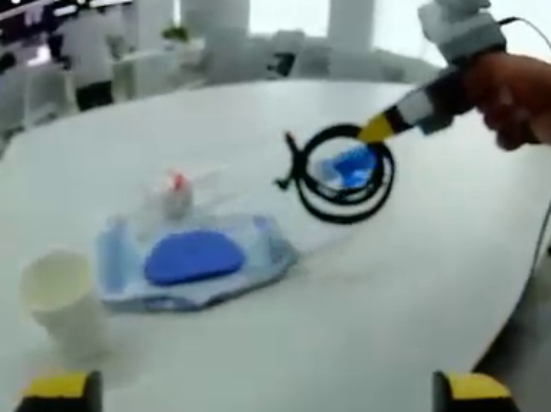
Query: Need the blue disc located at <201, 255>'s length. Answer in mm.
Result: 107
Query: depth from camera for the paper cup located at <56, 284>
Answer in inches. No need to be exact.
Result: 8
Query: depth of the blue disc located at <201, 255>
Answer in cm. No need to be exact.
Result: 33
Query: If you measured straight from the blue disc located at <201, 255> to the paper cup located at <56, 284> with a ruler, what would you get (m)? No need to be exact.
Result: 0.16
